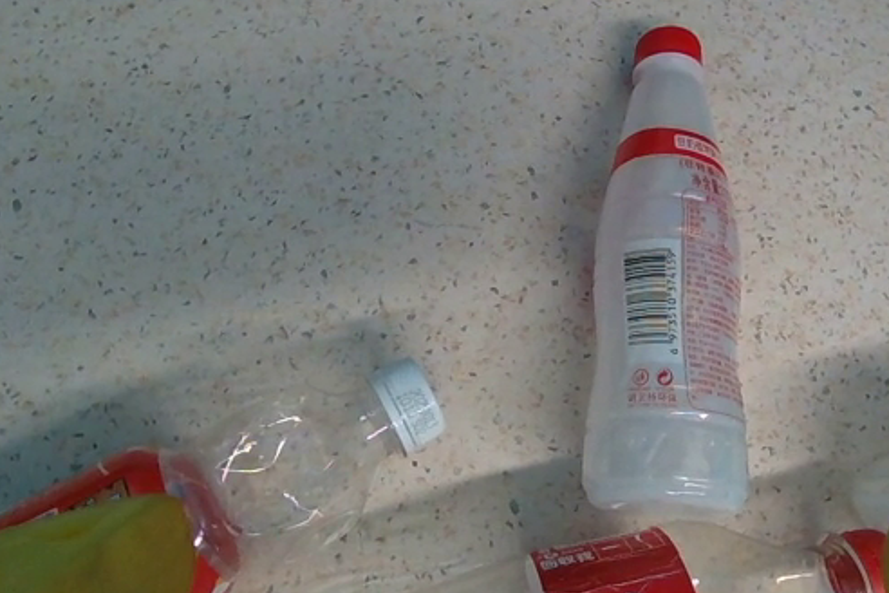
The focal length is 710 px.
Operator: If the gripper must move toward the red cap at pixel [673, 37], should it shift left or right in this view?
Robot: Right
Operator: For the shortest reach from an image edge to the red cap at pixel [673, 37], should the arm enter from the right or left edge?
Robot: Right
Operator: Which direction should a lid resting on the white cap at pixel [403, 389] be shifted in the image to cover the white red-capped bottle at pixel [664, 420] instead, left or right?
Robot: Right
Operator: Switching this landscape shot to portrait by rotating it 90 degrees to the left, is the white red-capped bottle at pixel [664, 420] above or below the white cap at pixel [403, 389]?
Robot: Above
